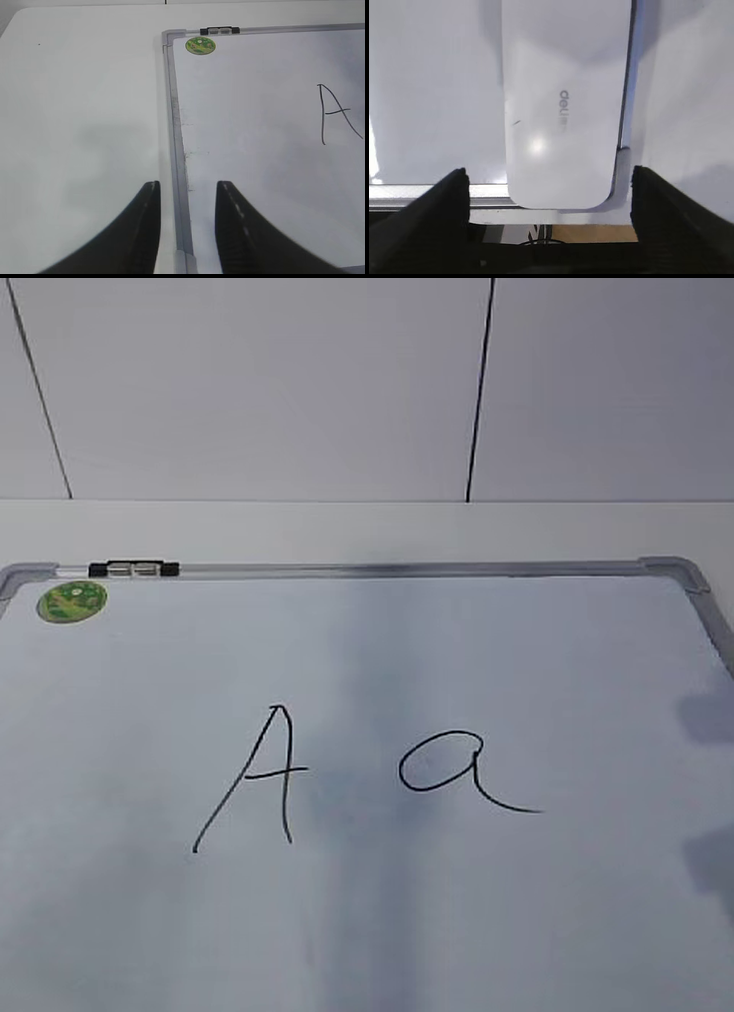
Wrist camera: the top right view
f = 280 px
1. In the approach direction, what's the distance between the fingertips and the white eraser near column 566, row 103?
3.4 centimeters
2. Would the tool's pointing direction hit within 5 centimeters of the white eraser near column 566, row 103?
yes
